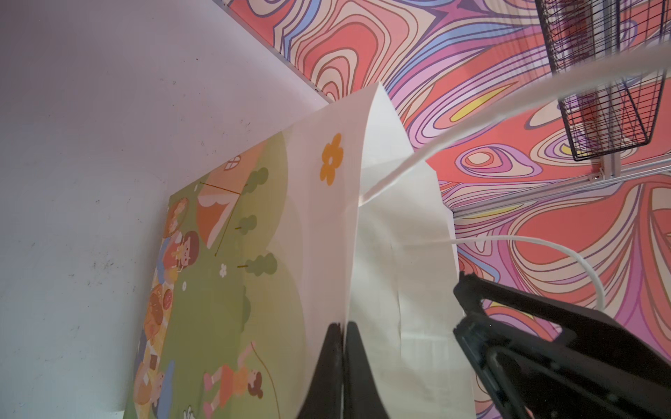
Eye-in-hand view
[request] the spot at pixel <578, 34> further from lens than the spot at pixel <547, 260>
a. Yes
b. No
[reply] b.
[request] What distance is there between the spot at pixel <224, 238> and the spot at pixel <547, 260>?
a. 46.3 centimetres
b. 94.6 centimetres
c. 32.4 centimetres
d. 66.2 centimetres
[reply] b.
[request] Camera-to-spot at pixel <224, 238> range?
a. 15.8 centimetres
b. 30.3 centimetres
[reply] a.
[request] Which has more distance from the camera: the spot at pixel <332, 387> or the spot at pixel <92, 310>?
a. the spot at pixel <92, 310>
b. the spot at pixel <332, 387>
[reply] a.
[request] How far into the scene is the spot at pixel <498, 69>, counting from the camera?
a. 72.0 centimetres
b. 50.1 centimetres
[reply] b.
